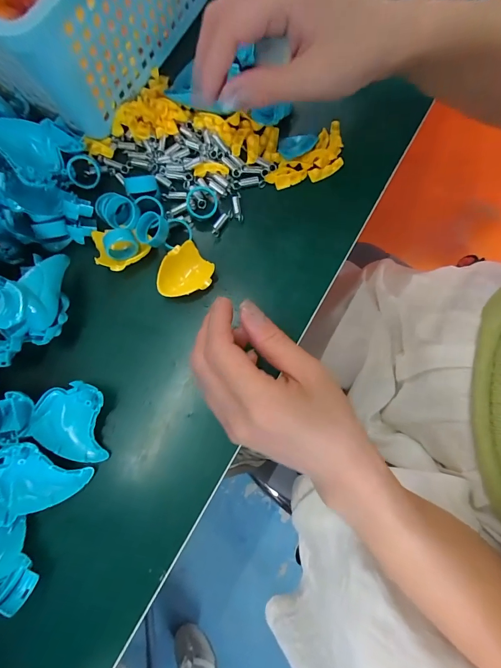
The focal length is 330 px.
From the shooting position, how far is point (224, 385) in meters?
0.180

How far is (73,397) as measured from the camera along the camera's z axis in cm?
24.9

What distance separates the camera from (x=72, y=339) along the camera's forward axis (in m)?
0.270

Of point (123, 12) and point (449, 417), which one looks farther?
point (449, 417)

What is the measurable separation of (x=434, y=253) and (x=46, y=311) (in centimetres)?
73.9

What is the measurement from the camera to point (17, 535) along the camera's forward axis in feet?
0.795

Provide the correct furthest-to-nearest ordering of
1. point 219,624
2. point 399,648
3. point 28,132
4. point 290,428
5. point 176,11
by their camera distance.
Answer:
point 219,624 → point 176,11 → point 28,132 → point 399,648 → point 290,428

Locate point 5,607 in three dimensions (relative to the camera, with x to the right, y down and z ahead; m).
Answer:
(-0.152, 0.170, 0.208)

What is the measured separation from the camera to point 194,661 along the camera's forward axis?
0.767 meters

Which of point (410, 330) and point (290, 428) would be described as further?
point (410, 330)

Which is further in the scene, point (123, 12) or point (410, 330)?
point (410, 330)

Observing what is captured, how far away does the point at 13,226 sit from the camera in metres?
0.252

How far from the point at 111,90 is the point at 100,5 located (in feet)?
0.186

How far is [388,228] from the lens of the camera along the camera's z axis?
77.9 cm

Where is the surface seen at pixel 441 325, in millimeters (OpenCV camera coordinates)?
(211, -9, 369)

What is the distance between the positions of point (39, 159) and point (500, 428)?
45.3 cm

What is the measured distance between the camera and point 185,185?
28.5cm

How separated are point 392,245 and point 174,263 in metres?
0.695

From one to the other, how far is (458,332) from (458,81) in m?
0.226

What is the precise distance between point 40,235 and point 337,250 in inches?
9.36

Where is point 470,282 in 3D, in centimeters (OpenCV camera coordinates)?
(25.5, -5.9, 38.8)

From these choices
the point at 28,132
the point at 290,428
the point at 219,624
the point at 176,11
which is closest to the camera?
the point at 290,428

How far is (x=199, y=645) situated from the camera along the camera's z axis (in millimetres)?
803
